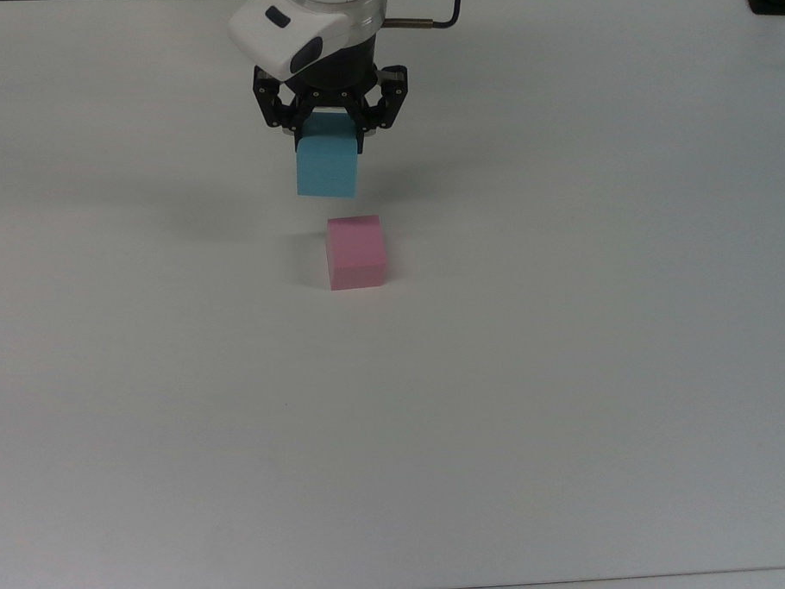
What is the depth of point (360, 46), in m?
0.62
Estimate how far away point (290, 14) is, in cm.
57.5
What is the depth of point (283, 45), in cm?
57.0
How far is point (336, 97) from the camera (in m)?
0.70
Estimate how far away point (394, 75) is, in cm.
69.2
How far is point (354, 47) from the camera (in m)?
0.62
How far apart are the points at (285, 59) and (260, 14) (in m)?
0.04
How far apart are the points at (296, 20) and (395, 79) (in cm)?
14.7
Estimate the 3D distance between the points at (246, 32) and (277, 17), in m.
0.03
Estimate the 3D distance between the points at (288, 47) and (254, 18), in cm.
3.8
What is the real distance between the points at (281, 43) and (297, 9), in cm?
2.9
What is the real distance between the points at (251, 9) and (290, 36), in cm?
4.2
